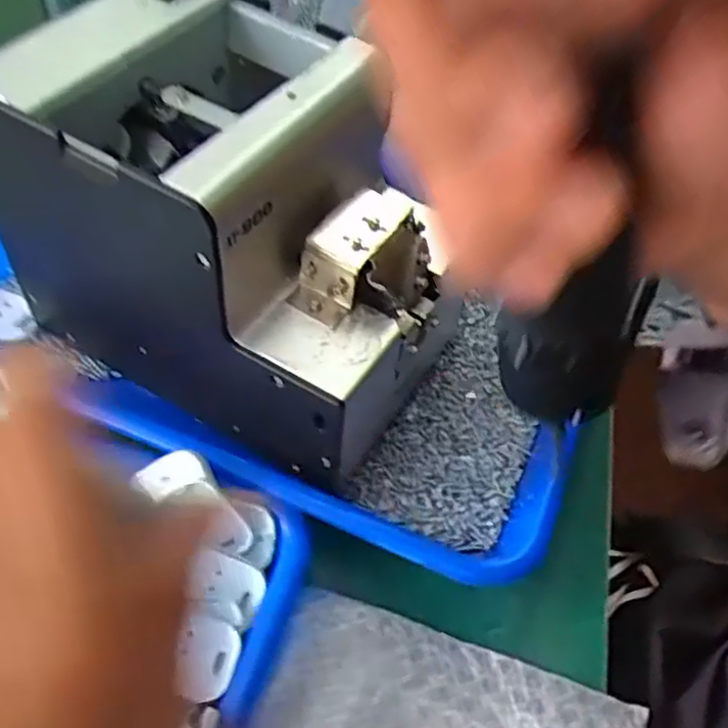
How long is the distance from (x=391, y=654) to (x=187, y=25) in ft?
0.90

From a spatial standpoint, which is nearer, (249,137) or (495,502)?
(249,137)

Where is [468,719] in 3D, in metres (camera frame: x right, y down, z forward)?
(0.042, 0.145, 0.305)

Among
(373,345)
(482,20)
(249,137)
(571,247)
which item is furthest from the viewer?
(373,345)

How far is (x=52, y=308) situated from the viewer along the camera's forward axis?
0.38m

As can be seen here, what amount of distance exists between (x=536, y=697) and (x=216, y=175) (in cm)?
24.1

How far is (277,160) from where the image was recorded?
0.942ft

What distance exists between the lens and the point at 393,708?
0.30 m

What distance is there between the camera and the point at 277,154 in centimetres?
28.6

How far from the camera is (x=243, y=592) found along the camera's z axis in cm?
31.2

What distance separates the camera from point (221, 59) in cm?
35.6

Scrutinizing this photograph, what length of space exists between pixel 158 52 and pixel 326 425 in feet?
0.55

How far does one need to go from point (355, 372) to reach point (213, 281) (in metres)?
0.07

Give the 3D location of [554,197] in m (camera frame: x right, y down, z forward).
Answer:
(0.038, -0.033, 0.151)

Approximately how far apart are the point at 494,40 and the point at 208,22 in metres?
0.24

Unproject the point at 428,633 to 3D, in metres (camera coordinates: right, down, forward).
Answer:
(0.028, 0.116, 0.324)

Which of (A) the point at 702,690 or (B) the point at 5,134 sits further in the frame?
(A) the point at 702,690

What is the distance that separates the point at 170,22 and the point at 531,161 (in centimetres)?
22.9

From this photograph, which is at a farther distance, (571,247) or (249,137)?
(249,137)

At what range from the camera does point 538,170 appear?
0.15 meters

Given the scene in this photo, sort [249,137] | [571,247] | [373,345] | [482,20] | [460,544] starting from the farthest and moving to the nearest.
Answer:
[460,544], [373,345], [249,137], [571,247], [482,20]

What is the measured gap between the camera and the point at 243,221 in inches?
10.92

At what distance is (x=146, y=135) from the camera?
36.3 centimetres
